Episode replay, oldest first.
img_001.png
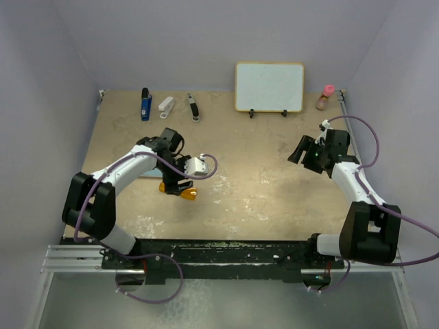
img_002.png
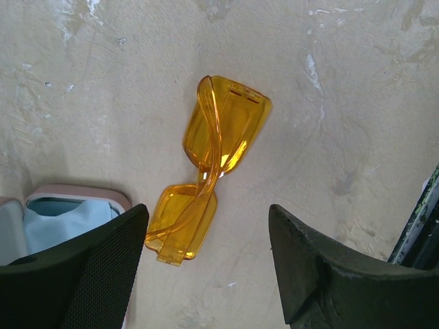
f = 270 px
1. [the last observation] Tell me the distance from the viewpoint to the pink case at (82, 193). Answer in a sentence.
Along the camera's viewing axis, the pink case at (82, 193) is 18.8 centimetres out.
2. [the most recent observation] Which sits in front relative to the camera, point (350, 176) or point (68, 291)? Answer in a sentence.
The nearer to the camera, of point (350, 176) and point (68, 291), is point (68, 291).
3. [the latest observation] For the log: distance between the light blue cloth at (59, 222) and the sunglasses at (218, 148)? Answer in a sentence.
distance from the light blue cloth at (59, 222) to the sunglasses at (218, 148) is roughly 12.7 centimetres
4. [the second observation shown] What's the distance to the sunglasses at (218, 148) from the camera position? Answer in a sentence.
The depth at the sunglasses at (218, 148) is 18.0 centimetres.
